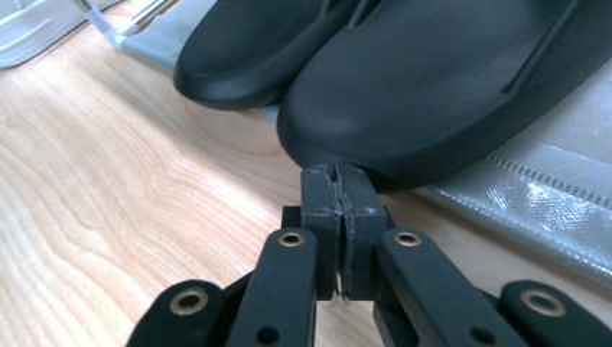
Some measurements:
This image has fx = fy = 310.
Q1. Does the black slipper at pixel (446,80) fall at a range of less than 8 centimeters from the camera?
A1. no

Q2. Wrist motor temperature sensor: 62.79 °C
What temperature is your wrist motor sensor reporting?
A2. My wrist motor sensor reads 62.79 °C.

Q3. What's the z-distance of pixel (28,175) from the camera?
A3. The camera sees pixel (28,175) at a depth of 21.7 centimeters.

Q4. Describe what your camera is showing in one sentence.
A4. Closed black gripper jaws are in front of a pair of smooth black shoes or slippers, which rest partly on clear plastic packaging on a light wood-grain surface.

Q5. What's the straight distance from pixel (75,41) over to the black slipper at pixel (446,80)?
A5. The real-world distance between pixel (75,41) and the black slipper at pixel (446,80) is approximately 35.6 centimeters.

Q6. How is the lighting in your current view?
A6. Bright, with the wood surface looking washed out on the left

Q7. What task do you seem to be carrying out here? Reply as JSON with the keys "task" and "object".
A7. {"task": "reaching toward or handling footwear", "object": "black shoe or slipper"}

